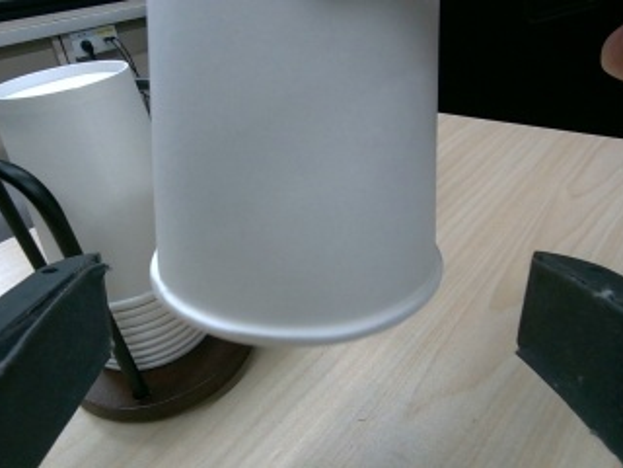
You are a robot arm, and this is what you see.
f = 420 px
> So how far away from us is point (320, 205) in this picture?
About 2.7 in
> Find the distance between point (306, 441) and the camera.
About 6.9 in
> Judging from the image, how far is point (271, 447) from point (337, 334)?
About 4.8 in
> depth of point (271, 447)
About 6.9 in
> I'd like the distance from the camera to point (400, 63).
About 2.7 in
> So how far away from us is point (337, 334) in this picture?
About 3.0 in
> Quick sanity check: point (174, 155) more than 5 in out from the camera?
No
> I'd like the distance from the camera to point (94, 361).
About 3.4 in
